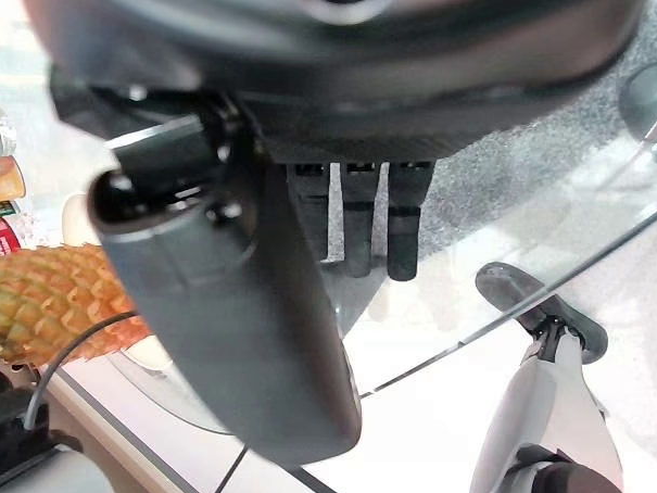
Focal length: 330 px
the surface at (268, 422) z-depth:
7 cm.
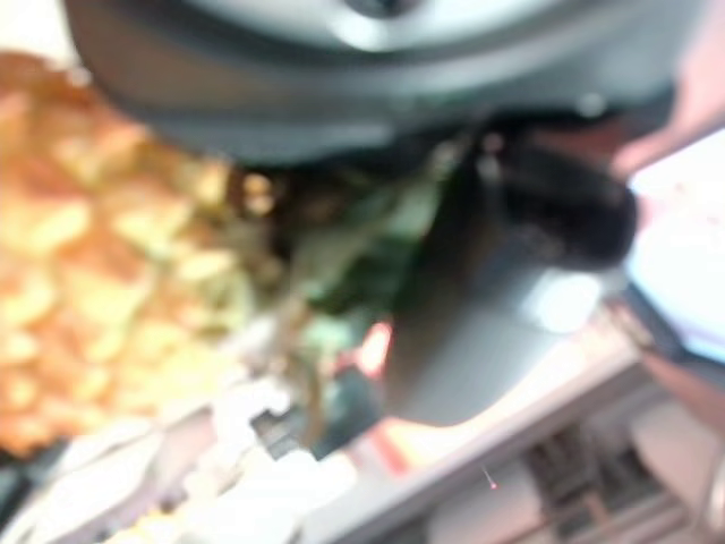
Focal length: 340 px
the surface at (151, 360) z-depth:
10 cm.
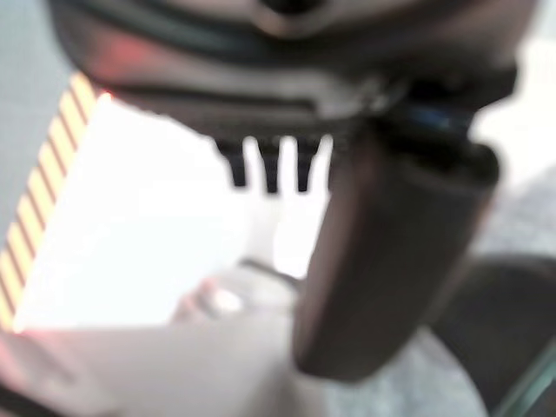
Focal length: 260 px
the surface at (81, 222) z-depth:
51 cm.
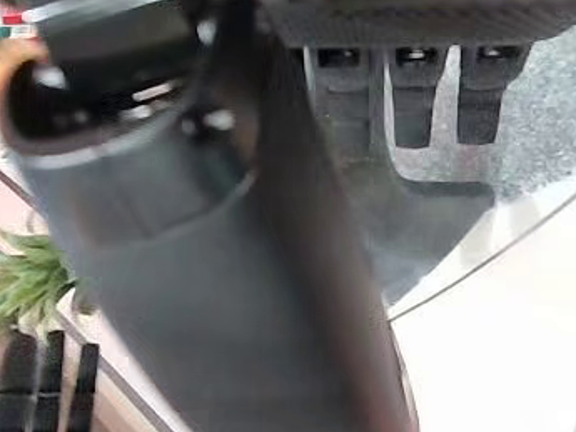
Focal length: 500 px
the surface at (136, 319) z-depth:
7 cm.
